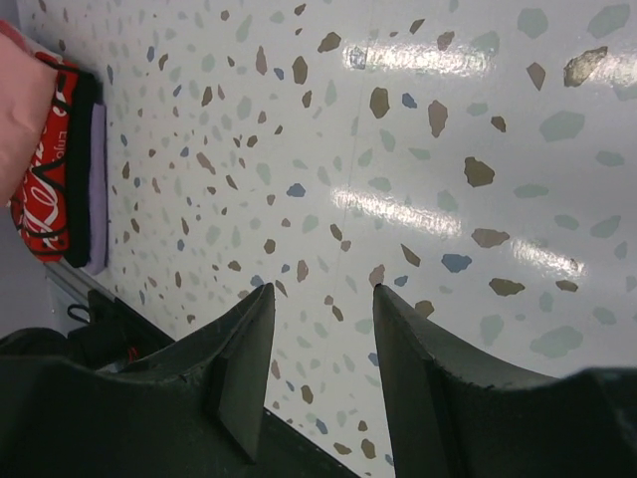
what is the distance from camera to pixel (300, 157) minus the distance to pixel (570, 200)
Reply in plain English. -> From the viewpoint, pixel (300, 157) is farther than pixel (570, 200) by approximately 102 millimeters.
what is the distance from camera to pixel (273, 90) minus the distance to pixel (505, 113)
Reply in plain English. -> From the viewpoint, pixel (273, 90) is farther than pixel (505, 113) by approximately 93 millimeters.
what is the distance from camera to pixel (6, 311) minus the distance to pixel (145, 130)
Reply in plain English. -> From the viewpoint, pixel (6, 311) is farther than pixel (145, 130) by approximately 270 millimeters.
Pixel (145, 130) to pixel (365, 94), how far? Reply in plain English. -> Taking depth into account, pixel (145, 130) and pixel (365, 94) are 279 millimeters apart.
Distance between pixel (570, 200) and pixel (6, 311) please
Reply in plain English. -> As the crow flies, pixel (570, 200) to pixel (6, 311) is 868 millimeters.
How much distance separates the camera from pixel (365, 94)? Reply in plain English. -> Seen from the camera, pixel (365, 94) lies at a depth of 256 millimeters.
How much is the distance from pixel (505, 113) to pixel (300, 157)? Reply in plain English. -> The 3D distance between pixel (505, 113) and pixel (300, 157) comes to 149 millimeters.
